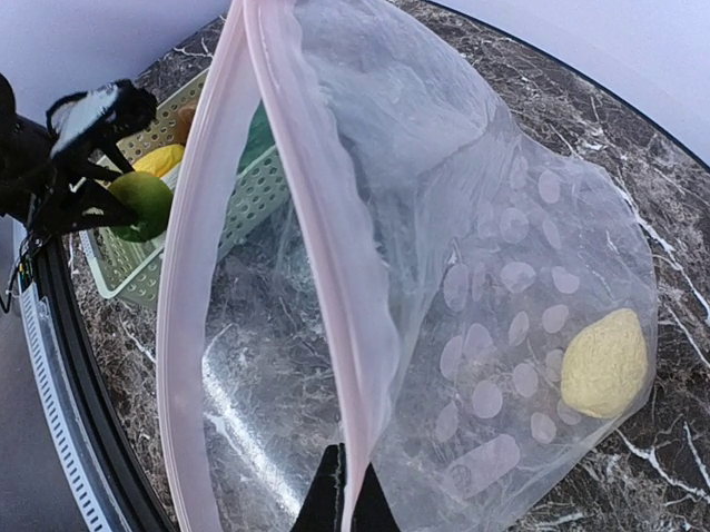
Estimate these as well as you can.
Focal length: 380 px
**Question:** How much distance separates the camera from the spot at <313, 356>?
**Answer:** 33.3cm.

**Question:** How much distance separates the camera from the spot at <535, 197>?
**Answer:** 33.6cm.

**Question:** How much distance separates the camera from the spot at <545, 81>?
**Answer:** 40.8cm.

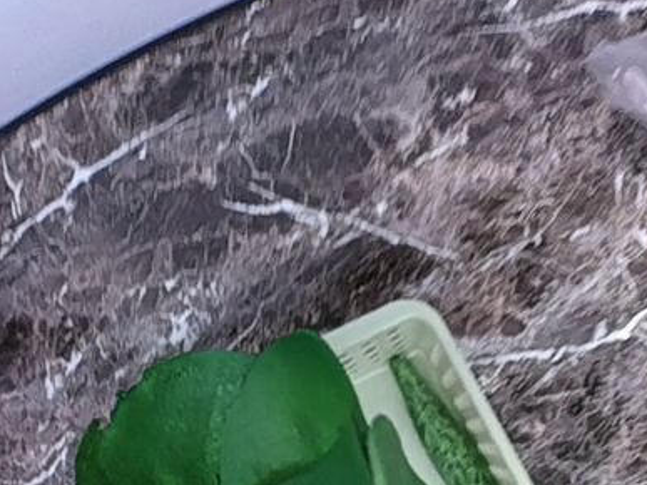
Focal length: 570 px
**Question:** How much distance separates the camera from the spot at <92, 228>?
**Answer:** 42.3cm.

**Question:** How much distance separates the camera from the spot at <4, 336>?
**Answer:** 40.8cm.

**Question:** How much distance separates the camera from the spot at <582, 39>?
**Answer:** 40.9cm.

